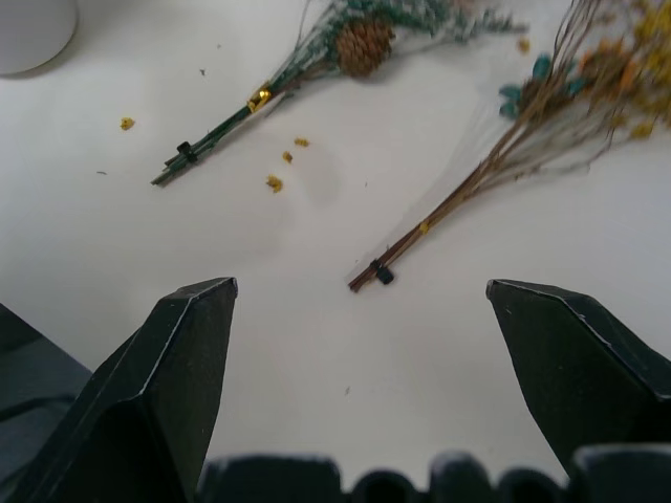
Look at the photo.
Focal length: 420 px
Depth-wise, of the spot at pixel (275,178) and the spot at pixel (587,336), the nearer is the spot at pixel (587,336).
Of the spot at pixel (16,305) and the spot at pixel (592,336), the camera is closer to the spot at pixel (592,336).
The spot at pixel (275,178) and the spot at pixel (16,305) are 16 cm apart.
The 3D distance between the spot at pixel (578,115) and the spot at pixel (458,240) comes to 12 cm.
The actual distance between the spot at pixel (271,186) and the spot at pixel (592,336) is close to 20 cm.
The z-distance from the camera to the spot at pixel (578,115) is 26 cm.
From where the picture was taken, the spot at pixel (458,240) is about 24 cm away.
